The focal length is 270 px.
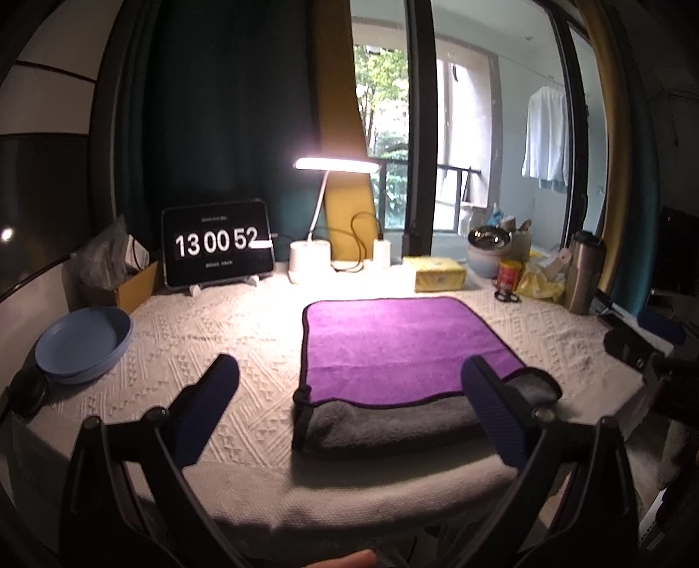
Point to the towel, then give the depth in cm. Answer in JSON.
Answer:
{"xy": [402, 344], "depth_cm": 36.2}

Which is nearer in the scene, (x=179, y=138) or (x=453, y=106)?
(x=179, y=138)

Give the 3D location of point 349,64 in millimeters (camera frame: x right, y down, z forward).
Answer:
(4, -459, 423)

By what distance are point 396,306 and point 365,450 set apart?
1.006 feet

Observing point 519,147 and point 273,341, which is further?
point 519,147

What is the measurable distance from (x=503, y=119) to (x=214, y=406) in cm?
280.3

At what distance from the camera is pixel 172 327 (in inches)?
14.47

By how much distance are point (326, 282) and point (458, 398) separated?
0.392m

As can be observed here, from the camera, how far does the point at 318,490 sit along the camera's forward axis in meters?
0.166

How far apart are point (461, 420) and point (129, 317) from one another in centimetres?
47.2

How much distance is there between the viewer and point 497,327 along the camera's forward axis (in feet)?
1.317

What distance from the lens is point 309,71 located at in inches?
17.70

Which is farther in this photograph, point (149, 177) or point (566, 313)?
point (149, 177)

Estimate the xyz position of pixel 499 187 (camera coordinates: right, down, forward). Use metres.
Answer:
(1.429, -0.897, 2.113)

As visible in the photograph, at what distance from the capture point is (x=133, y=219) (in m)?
0.479

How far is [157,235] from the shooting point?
1.758 ft

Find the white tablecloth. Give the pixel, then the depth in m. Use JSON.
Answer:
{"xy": [209, 331], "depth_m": 0.371}

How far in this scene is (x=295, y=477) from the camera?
176 mm

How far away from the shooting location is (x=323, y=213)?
0.615 metres
